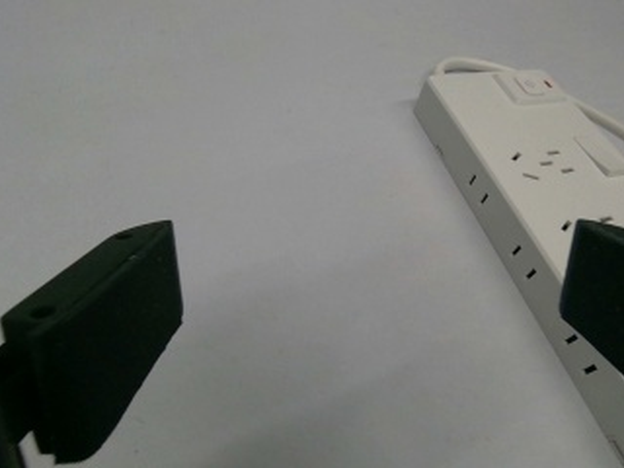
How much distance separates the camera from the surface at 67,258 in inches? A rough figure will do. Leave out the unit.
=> 7
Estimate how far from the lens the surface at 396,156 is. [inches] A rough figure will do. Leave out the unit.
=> 9
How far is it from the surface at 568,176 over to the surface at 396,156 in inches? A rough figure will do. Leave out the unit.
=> 3
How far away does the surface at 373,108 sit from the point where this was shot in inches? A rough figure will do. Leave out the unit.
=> 10
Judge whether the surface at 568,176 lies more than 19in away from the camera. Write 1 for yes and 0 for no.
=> 0
